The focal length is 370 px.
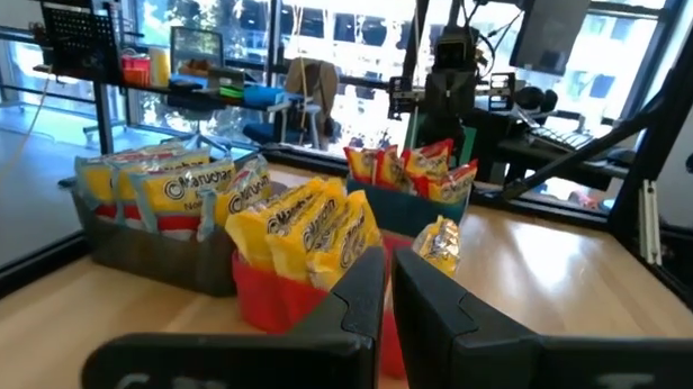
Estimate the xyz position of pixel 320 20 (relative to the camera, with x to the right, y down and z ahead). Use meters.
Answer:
(-0.224, -1.473, 3.087)

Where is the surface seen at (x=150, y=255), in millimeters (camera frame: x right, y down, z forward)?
(-196, 61, 364)

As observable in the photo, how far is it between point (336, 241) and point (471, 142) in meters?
0.912

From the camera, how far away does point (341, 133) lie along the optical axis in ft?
10.937

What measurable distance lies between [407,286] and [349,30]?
10.805 ft

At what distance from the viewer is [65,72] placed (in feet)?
6.958

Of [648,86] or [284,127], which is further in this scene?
[648,86]

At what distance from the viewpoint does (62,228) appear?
2013 millimetres

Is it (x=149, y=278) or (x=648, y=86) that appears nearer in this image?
(x=149, y=278)

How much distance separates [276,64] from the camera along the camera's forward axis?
331.4cm

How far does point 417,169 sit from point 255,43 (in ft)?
10.509

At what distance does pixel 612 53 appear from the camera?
2.838 metres

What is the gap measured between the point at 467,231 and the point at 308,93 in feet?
7.968

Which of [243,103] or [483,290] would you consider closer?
[483,290]

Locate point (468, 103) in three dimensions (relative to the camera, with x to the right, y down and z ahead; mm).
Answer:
(177, -131, 526)

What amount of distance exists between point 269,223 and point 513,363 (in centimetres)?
28.3

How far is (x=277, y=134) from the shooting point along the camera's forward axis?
8.180 ft

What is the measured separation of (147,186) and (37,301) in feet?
0.456

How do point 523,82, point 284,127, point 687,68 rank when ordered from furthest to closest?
point 284,127, point 523,82, point 687,68

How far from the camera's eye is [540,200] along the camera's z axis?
2.445 feet

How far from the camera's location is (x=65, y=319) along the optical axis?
0.312 meters

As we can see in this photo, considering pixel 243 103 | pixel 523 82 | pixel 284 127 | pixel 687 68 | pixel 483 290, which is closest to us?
pixel 483 290

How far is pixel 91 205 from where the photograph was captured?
1.211ft
